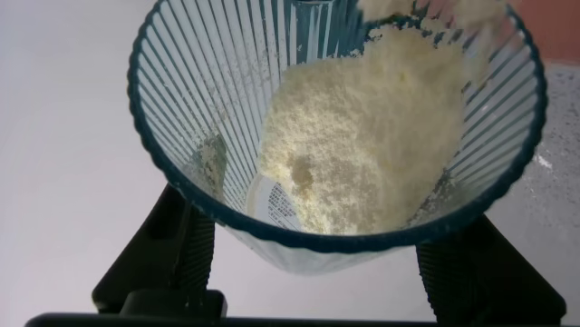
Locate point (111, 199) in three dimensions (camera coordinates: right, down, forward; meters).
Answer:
(-0.248, 0.053, 0.416)

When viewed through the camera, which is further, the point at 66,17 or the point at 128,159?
the point at 128,159

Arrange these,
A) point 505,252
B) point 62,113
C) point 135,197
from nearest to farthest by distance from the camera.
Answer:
1. point 505,252
2. point 62,113
3. point 135,197

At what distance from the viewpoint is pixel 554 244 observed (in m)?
0.38

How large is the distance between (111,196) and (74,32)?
0.22 meters

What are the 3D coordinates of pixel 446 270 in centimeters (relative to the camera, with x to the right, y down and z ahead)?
(4.7, 3.1, 8.3)

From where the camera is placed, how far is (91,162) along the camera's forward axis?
386mm

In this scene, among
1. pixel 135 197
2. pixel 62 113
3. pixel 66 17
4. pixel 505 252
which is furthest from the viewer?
pixel 135 197

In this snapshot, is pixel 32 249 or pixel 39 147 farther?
pixel 32 249

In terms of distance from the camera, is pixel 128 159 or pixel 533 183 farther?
pixel 128 159

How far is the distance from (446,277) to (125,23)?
36.0 cm

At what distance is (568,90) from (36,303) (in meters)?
0.75

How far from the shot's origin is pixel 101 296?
65mm

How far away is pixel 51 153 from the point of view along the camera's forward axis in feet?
1.23

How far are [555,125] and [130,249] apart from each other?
0.29 meters

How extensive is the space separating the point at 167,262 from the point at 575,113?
0.27 meters

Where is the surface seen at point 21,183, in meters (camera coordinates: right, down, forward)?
(-0.354, 0.028, 0.389)

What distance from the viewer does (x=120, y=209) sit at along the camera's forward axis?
1.398 ft

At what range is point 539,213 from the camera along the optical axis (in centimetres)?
35.4

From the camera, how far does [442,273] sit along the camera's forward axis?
0.09 meters

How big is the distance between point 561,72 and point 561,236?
267 mm

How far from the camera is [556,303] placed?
65 mm

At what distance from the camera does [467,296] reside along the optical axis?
0.07 m
